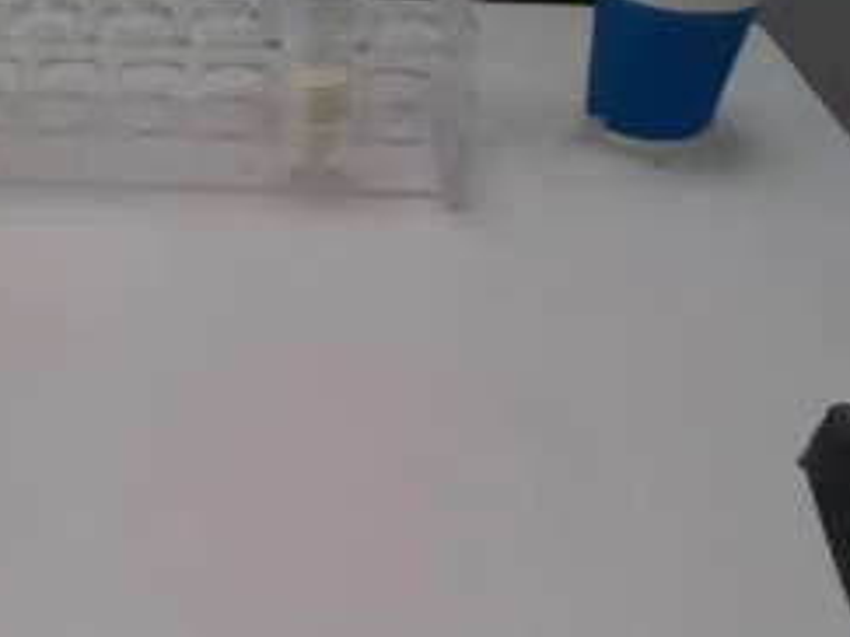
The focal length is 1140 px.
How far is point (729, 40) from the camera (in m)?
0.491
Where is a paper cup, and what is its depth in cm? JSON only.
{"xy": [676, 1], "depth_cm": 47.5}
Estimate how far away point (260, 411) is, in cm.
37.7
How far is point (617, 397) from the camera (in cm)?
38.7
